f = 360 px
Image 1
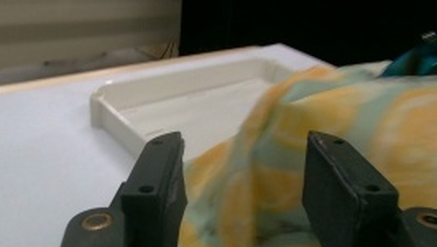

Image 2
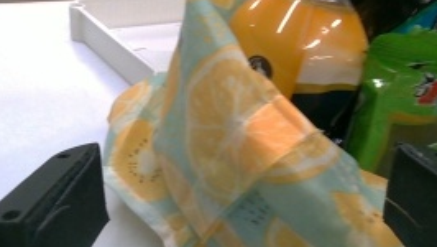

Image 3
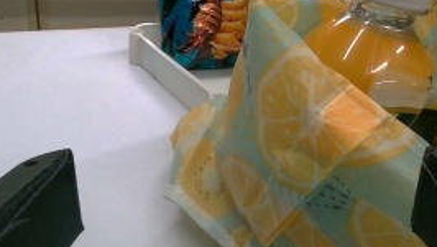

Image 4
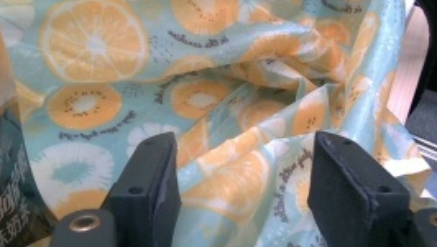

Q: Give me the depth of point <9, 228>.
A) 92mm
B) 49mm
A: A
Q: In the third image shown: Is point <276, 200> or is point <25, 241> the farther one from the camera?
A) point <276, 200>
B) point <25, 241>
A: A
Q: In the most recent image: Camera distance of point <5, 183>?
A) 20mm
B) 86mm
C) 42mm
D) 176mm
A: B
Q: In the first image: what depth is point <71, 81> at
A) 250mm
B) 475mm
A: B
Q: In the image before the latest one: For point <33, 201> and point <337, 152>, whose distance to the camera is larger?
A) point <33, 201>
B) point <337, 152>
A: B
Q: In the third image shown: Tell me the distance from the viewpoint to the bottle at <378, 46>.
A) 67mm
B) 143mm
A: B
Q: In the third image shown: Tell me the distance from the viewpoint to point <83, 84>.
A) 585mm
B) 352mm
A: B
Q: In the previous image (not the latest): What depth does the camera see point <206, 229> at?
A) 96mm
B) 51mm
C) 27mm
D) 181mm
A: D
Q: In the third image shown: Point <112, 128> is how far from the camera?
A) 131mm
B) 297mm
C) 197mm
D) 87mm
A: B
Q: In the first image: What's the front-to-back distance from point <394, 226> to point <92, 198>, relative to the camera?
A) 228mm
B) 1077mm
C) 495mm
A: A
